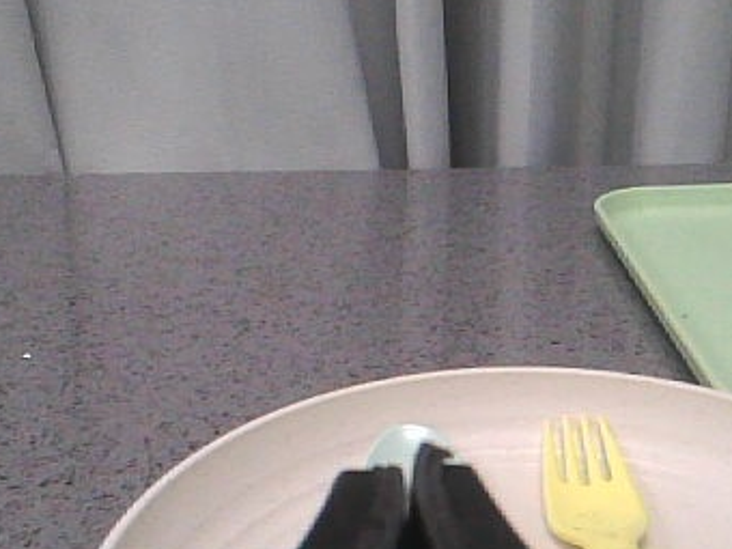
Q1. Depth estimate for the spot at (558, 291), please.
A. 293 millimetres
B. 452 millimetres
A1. B

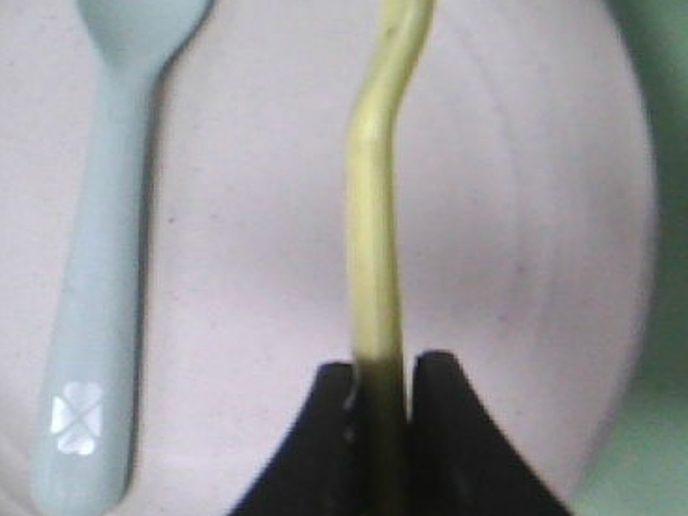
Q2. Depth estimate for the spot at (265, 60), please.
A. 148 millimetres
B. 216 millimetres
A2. B

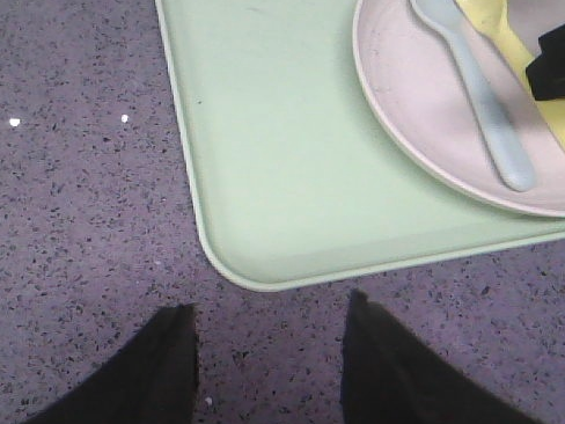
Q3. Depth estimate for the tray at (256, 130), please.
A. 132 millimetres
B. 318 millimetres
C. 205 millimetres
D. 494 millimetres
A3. B

